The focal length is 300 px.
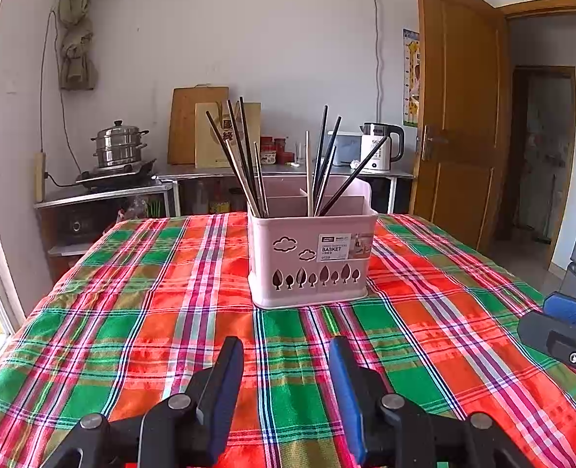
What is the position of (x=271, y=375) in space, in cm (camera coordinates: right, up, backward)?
(-1.4, -12.3, -24.2)

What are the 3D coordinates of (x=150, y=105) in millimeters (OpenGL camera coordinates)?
(-755, 732, -1451)

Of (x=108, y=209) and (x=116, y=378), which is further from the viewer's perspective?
(x=108, y=209)

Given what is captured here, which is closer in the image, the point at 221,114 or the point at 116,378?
the point at 116,378

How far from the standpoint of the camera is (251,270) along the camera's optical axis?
0.39 meters

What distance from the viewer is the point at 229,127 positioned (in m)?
1.34

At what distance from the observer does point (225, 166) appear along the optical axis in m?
1.39

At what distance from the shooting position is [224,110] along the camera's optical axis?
1.29 meters

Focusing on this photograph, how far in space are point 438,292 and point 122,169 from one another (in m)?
1.28

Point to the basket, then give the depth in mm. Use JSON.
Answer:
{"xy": [312, 262], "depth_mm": 339}

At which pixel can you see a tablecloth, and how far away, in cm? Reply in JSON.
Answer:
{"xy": [175, 296], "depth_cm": 35.2}

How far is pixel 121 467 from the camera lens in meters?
0.05

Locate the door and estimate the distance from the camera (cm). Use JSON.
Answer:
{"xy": [459, 110], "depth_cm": 131.9}

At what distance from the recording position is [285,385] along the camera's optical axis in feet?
0.76

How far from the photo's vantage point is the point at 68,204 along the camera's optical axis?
3.632ft

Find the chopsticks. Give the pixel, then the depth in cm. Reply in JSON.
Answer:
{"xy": [243, 154], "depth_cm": 30.7}

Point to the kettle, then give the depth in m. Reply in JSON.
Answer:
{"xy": [382, 159], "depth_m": 1.312}

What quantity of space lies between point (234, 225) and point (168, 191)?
724 millimetres

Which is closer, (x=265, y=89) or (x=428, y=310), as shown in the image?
(x=428, y=310)

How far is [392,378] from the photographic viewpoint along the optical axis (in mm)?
237

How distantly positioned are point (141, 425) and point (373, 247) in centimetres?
50.5

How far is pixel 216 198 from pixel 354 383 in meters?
1.55
